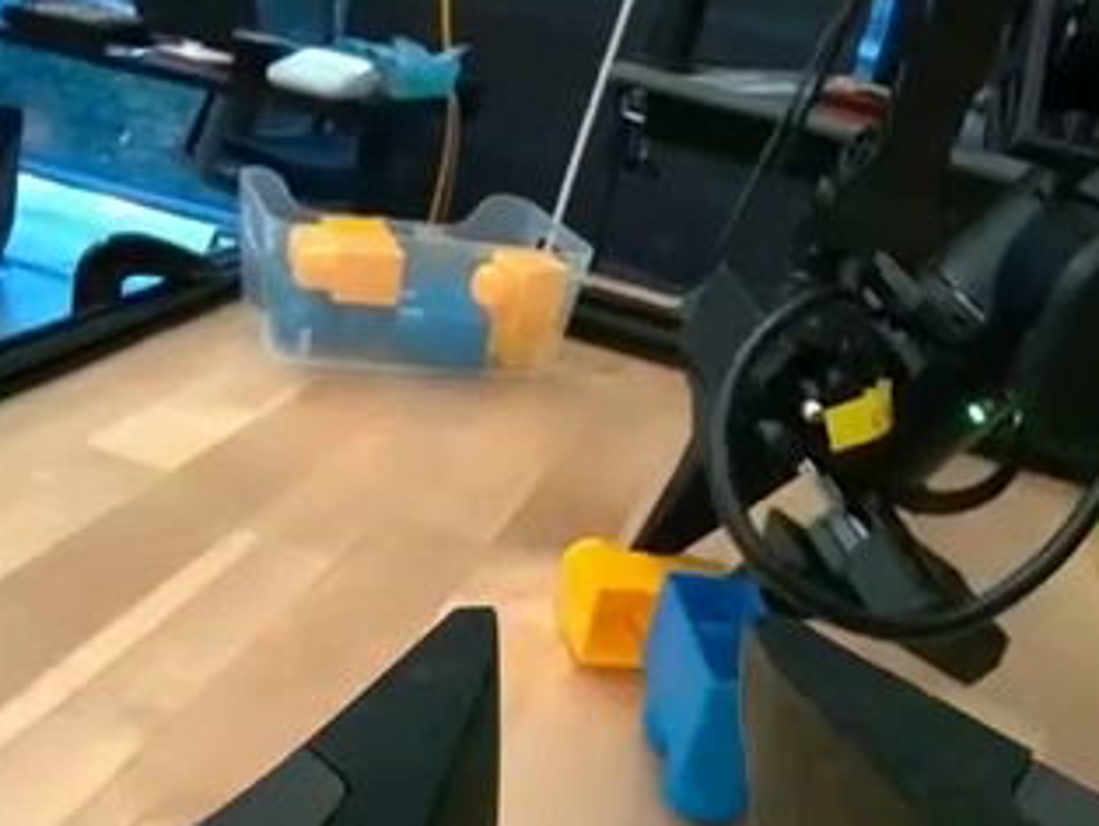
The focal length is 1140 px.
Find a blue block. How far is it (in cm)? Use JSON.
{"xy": [708, 603], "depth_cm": 38.2}
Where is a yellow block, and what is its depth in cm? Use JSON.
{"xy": [344, 250], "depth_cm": 61.4}
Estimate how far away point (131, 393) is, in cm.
56.9
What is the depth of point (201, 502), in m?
0.49
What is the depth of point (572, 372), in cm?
71.6
